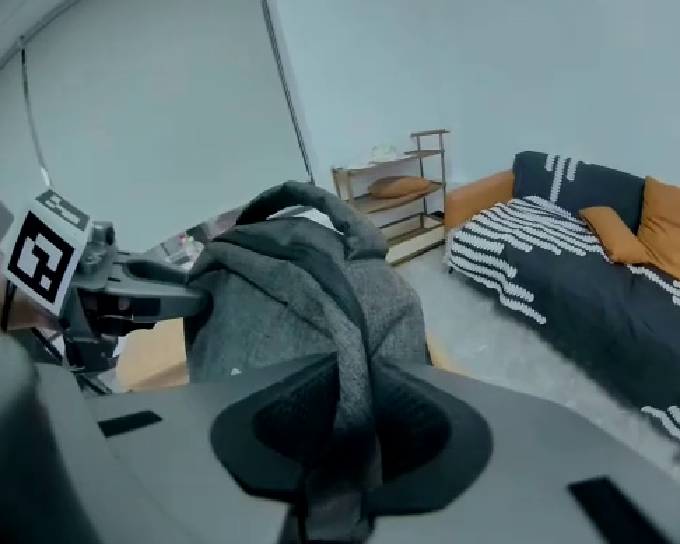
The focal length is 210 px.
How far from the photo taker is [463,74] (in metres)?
1.17

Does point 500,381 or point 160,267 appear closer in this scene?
point 160,267

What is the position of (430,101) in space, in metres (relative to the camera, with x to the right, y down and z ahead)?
(0.814, -1.548, 1.490)

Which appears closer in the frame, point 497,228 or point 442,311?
point 497,228

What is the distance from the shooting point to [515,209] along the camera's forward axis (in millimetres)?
1115

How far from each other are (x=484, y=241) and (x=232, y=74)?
203.8 centimetres

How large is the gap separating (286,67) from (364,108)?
674 mm

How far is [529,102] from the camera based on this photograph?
0.88 meters

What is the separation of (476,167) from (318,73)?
154.0 centimetres

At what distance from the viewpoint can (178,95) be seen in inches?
40.46

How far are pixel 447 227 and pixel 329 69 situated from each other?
1.37 m

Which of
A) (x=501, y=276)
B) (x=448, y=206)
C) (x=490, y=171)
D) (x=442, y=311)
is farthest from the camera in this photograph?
(x=490, y=171)

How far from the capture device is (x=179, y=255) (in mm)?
1811

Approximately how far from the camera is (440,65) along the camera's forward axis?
1.29 m

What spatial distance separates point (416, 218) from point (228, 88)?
2.01 meters

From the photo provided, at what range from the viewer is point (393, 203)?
1419 millimetres

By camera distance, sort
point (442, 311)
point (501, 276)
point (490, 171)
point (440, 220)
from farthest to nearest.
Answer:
1. point (440, 220)
2. point (490, 171)
3. point (442, 311)
4. point (501, 276)

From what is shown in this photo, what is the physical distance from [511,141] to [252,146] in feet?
6.63

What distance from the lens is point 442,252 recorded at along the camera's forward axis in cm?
170.4

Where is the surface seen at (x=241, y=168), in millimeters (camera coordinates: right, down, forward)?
(-781, -792, 1476)

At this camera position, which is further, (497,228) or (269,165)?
(269,165)

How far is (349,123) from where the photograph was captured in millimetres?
1371

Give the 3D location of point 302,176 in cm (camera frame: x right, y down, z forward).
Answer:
(-32.4, -80.4, 169.6)
